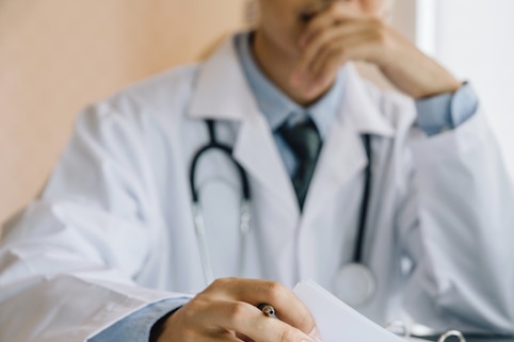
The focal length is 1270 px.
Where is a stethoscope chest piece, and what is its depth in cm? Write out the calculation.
Location: (354, 283)
Opposite edges: (347, 264), (362, 304)
Apparent size = sqrt((362 - 347)**2 + (304 - 264)**2) = 43 px
True size ~ 4.8 cm
Distance from the camera = focal length * true size / apparent size = 1270 * 4.8 / 43 = 141.8 cm
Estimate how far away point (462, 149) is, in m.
1.37
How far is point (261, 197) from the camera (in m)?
1.46
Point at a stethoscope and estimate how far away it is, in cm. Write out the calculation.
Location: (343, 279)
Opposite edges: (190, 179), (375, 283)
Apparent size = sqrt((375 - 190)**2 + (283 - 179)**2) = 212 px
True size ~ 24.2 cm
Distance from the camera = focal length * true size / apparent size = 1270 * 24.2 / 212 = 145.0 cm
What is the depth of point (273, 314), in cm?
94.3
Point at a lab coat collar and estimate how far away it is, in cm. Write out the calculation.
Location: (260, 142)
Opposite edges: (194, 93), (365, 161)
Apparent size = sqrt((365 - 194)**2 + (161 - 93)**2) = 184 px
True size ~ 21.5 cm
Distance from the camera = focal length * true size / apparent size = 1270 * 21.5 / 184 = 148.4 cm
